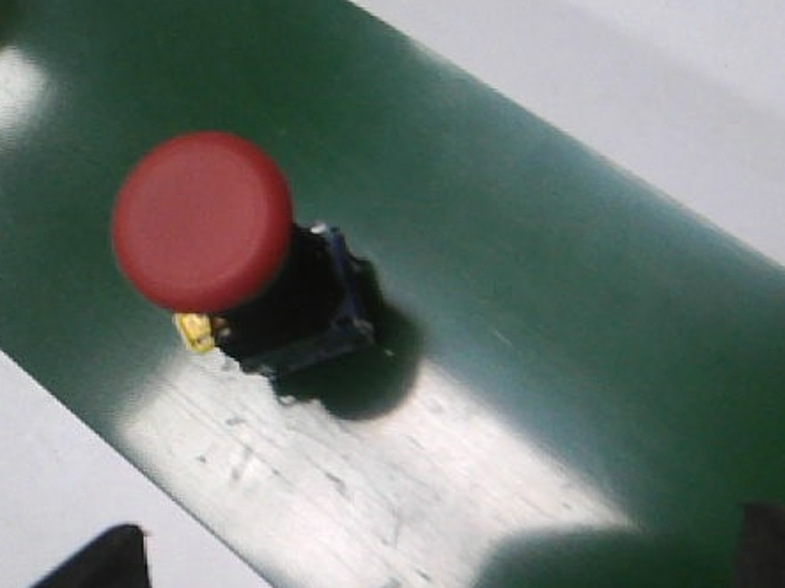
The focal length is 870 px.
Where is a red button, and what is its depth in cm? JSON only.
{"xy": [202, 209], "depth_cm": 16.5}
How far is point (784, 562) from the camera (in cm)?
10.1
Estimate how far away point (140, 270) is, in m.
0.165
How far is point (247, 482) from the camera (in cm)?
23.8
